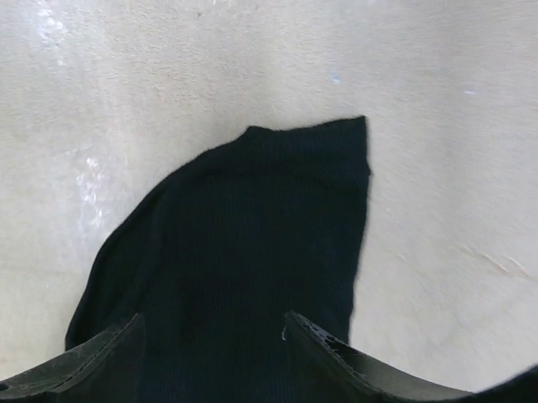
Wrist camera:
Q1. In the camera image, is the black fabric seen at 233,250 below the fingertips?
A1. No.

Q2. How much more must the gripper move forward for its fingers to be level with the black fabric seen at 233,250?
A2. I'd say 4.3 centimeters.

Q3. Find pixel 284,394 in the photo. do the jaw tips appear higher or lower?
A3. In the photo, the jaw tips appear higher than pixel 284,394.

